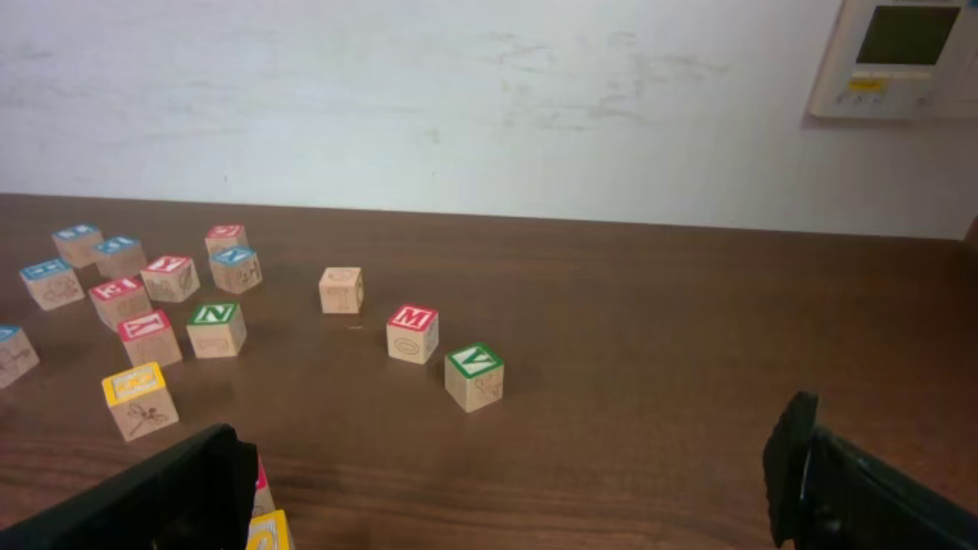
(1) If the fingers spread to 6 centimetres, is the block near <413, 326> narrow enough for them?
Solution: Yes
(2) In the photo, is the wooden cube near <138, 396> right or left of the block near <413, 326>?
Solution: left
